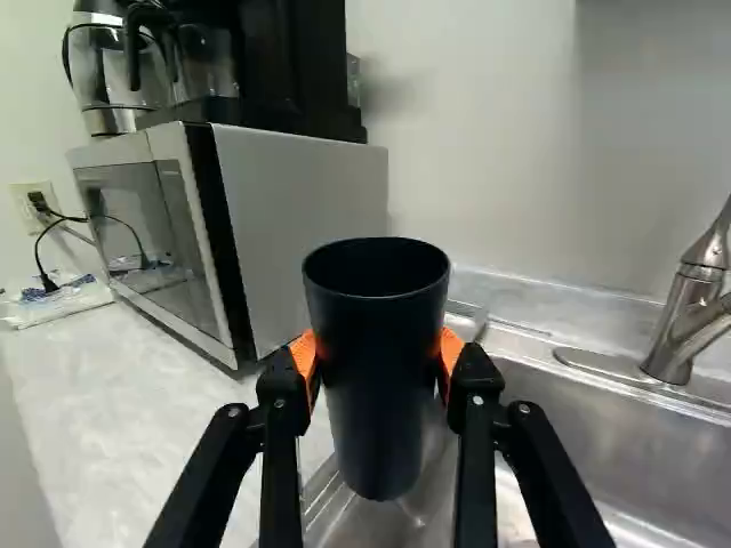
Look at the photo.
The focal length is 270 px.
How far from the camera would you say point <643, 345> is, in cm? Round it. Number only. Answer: 44
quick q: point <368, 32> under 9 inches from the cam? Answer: Nope
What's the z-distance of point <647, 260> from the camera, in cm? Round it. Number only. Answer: 43
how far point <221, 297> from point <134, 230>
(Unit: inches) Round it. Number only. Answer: 9
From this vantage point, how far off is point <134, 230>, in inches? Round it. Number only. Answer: 16
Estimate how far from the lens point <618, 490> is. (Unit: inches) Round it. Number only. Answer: 15
